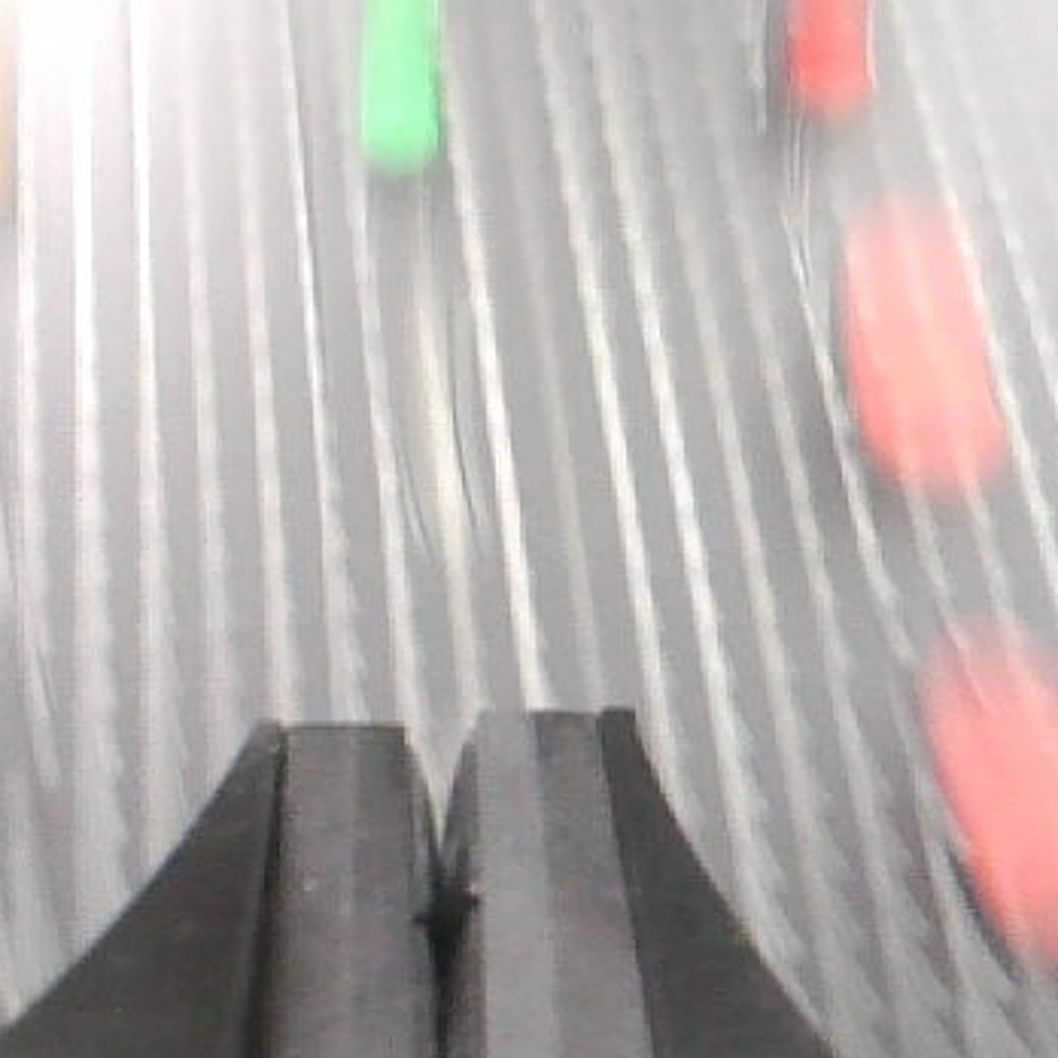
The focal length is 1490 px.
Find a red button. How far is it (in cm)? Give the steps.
Location: (913, 311)
Edge pixels: (845, 363), (986, 337)
Apparent span = √((986 - 845)² + (363 - 337)²) = 143 px
Actual span ≈ 4.1 cm
Depth = focal length × actual span / apparent span = 1490 × 4.1 / 143 = 42.7 cm
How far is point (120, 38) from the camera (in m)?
0.449
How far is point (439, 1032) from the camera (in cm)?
8.4
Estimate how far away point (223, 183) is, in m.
0.440
